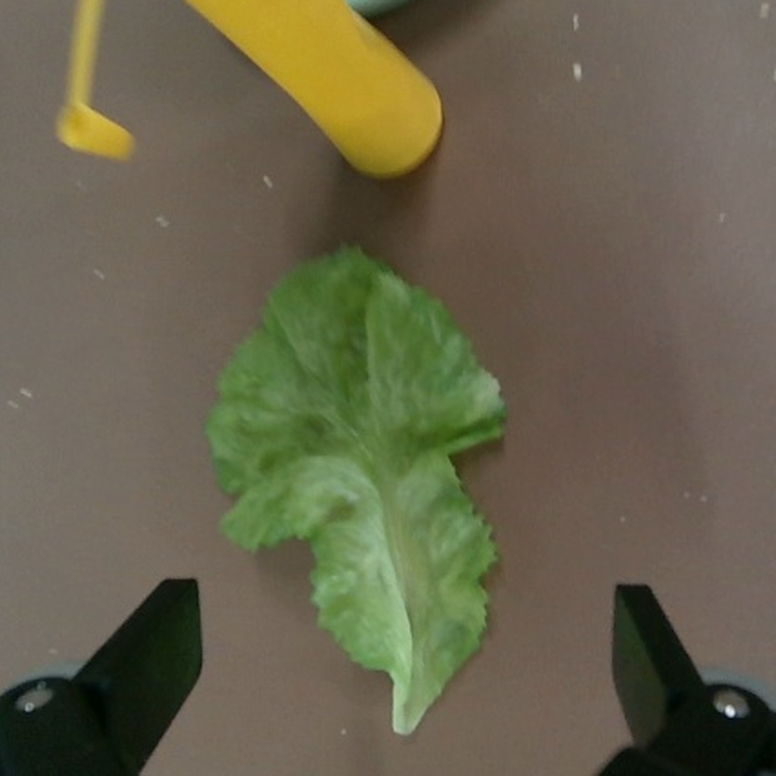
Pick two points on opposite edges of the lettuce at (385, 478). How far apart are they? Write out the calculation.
Real span ≈ 13.6 cm
Edges: (257, 330), (487, 597)
Span in the image = √((487 − 257)² + (597 − 330)²) = 352 px
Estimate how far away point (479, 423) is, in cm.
24.6
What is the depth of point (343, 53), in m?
0.225
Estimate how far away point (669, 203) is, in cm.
24.3
